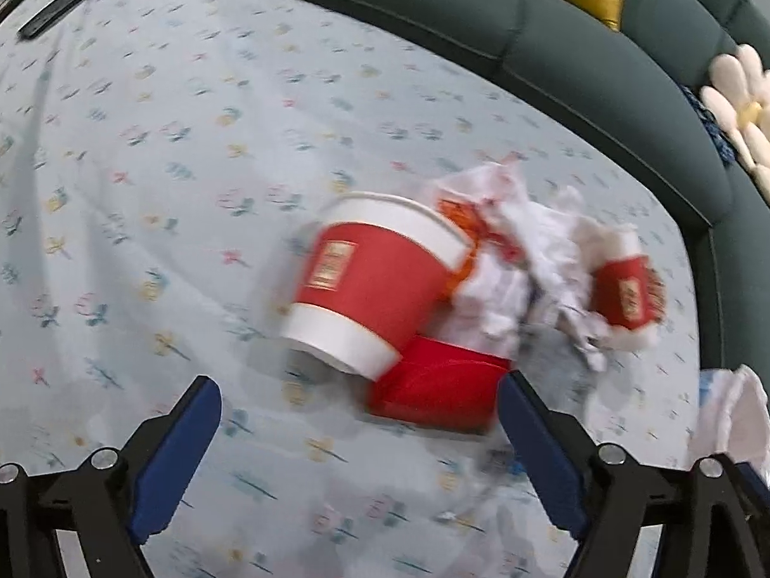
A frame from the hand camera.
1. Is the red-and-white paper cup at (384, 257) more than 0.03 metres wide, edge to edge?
Yep.
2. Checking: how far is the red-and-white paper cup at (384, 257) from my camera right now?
About 0.186 metres.
